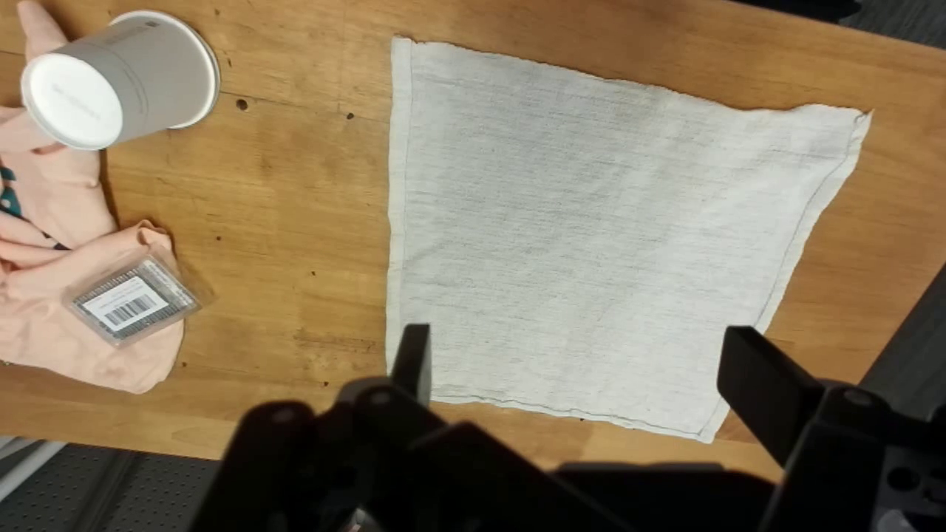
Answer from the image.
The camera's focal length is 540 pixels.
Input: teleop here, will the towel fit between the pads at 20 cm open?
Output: no
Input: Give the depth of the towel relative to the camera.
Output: approximately 51.9 cm
